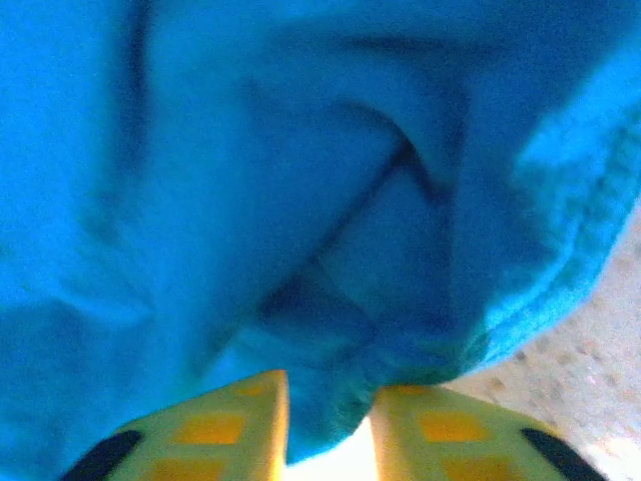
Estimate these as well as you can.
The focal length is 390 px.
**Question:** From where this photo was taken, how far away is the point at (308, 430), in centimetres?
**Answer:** 10.7 centimetres.

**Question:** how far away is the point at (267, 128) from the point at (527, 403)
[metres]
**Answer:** 0.086 metres.

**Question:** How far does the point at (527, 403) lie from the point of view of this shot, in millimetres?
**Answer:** 86 millimetres.

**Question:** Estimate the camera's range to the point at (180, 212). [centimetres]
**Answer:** 10.7 centimetres.

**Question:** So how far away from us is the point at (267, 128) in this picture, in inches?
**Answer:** 3.7 inches.

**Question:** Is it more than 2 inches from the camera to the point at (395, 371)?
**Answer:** Yes.

